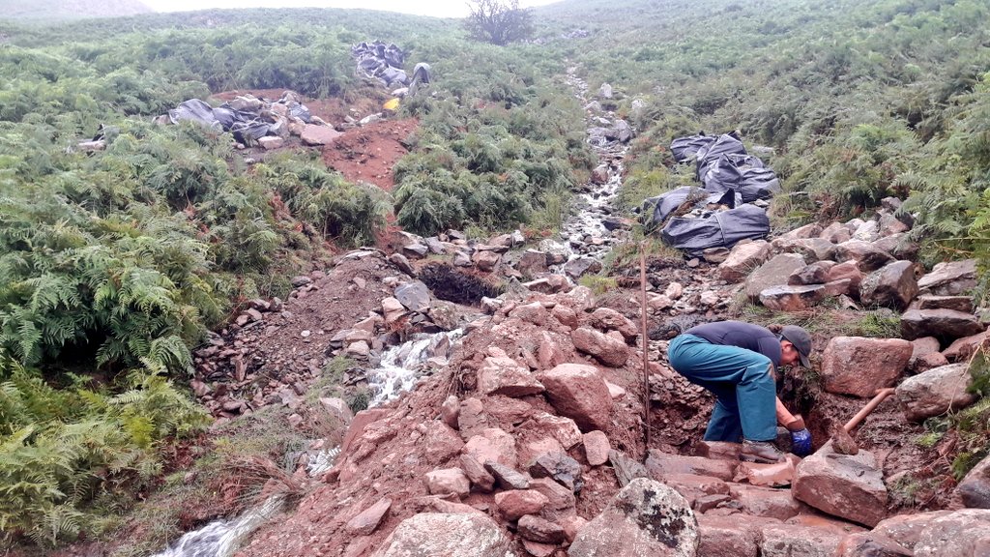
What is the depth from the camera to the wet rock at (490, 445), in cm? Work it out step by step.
Opposite edges: (462, 449), (516, 449)
True span parallel to the image plane ≈ 27.6 cm
Span in pixels = 516 − 462 = 54 px
Focal length ≈ 530 px
Depth = focal length × true span / span in pixels = 530 × 27.6 / 54 = 270.9 cm
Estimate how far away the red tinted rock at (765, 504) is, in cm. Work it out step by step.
Opposite edges: (732, 498), (801, 505)
True span parallel to the image plane ≈ 33.6 cm
Span in pixels = √((801 − 732)² + (505 − 498)²) = 69 px
Depth = focal length × true span / span in pixels = 530 × 33.6 / 69 = 258.1 cm
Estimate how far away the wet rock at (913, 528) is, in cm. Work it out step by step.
Opposite edges: (879, 521), (949, 513)
True span parallel to the image plane ≈ 23.6 cm
Span in pixels = √((949 − 879)² + (521 − 513)²) = 70 px
Depth = focal length × true span / span in pixels = 530 × 23.6 / 70 = 178.7 cm
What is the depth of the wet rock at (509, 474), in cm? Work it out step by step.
Opposite edges: (484, 466), (529, 483)
True span parallel to the image plane ≈ 22.2 cm
Span in pixels = √((529 − 484)² + (483 − 466)²) = 48 px
Depth = focal length × true span / span in pixels = 530 × 22.2 / 48 = 245.1 cm
